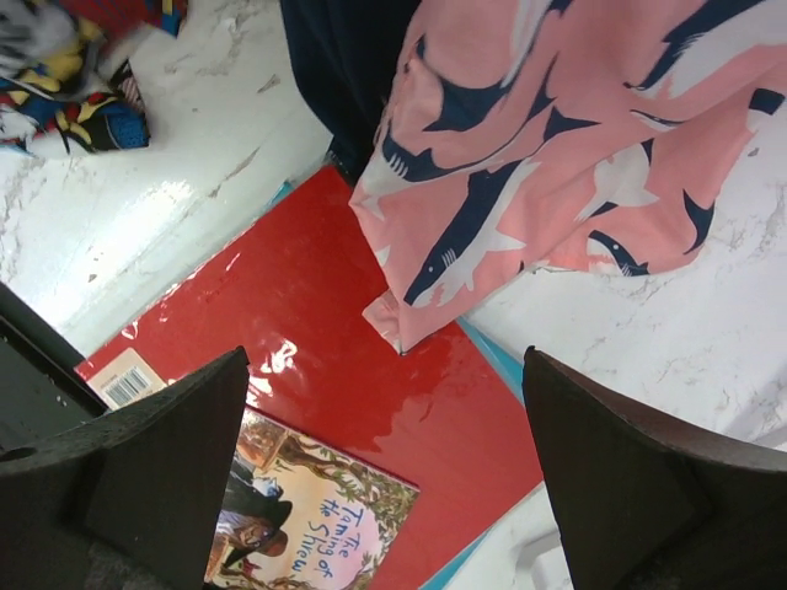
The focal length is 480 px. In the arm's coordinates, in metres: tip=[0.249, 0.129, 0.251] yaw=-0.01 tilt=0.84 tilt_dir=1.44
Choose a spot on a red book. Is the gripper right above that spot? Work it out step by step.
Red book: at (431, 414)
Spot straight below the gripper: (349, 313)
Offset right in the image ≈ 0.063 m
Offset up in the image ≈ -0.081 m
Image right, in the arm's axes = (cos(yaw), sin(yaw)) = (cos(-0.01), sin(-0.01)) = (1.000, -0.010)
Image up, in the arm's axes = (-sin(yaw), cos(yaw)) = (0.010, 1.000)
Move = offset right · image right + offset up · image up = 0.063 · (1.000, -0.010) + (-0.081) · (0.010, 1.000) = (0.062, -0.082) m
Goal = tip + move = (0.249, 0.129) + (0.062, -0.082) = (0.311, 0.047) m
Distance to move = √(0.062² + (-0.082)²) = 0.103 m
Lined up (within 0.02 m)? 0.103 ≥ 0.02, so no
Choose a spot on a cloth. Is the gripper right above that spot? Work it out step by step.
Cloth: at (62, 110)
Spot straight below the gripper: (349, 313)
Offset right in the image ≈ -0.198 m
Offset up in the image ≈ 0.145 m
Image right, in the arm's axes = (cos(yaw), sin(yaw)) = (cos(-0.01), sin(-0.01)) = (1.000, -0.010)
Image up, in the arm's axes = (-sin(yaw), cos(yaw)) = (0.010, 1.000)
Move = offset right · image right + offset up · image up = -0.198 · (1.000, -0.010) + 0.145 · (0.010, 1.000) = (-0.197, 0.147) m
Goal = tip + move = (0.249, 0.129) + (-0.197, 0.147) = (0.052, 0.276) m
Distance to move = √((-0.197)² + 0.147²) = 0.246 m
Lined up (within 0.02 m)? 0.246 ≥ 0.02, so no
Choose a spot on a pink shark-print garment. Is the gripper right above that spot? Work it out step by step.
Pink shark-print garment: at (569, 134)
Spot straight below the gripper: (349, 313)
Offset right in the image ≈ 0.135 m
Offset up in the image ≈ 0.115 m
Image right, in the arm's axes = (cos(yaw), sin(yaw)) = (cos(-0.01), sin(-0.01)) = (1.000, -0.010)
Image up, in the arm's axes = (-sin(yaw), cos(yaw)) = (0.010, 1.000)
Move = offset right · image right + offset up · image up = 0.135 · (1.000, -0.010) + 0.115 · (0.010, 1.000) = (0.136, 0.114) m
Goal = tip + move = (0.249, 0.129) + (0.136, 0.114) = (0.385, 0.243) m
Distance to move = √(0.136² + 0.114²) = 0.177 m
Lined up (within 0.02 m)? 0.177 ≥ 0.02, so no
